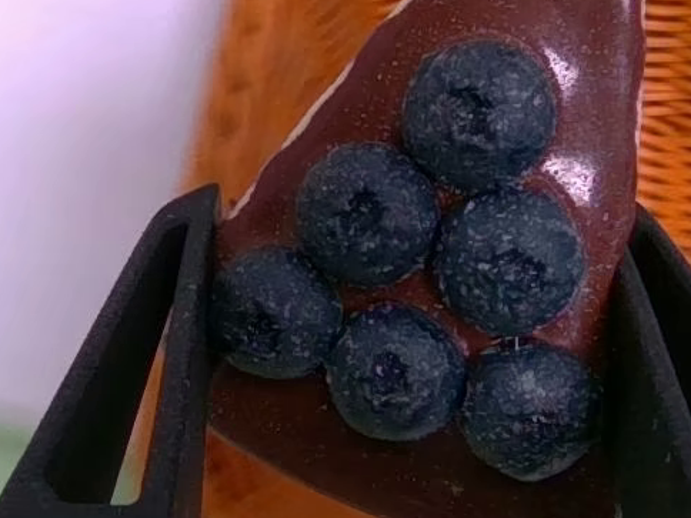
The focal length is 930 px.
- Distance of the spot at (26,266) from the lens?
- 29.3 centimetres
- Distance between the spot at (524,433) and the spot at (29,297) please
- 21.5 centimetres
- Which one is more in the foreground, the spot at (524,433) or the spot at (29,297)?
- The spot at (524,433)
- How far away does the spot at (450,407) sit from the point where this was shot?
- 11.7 centimetres
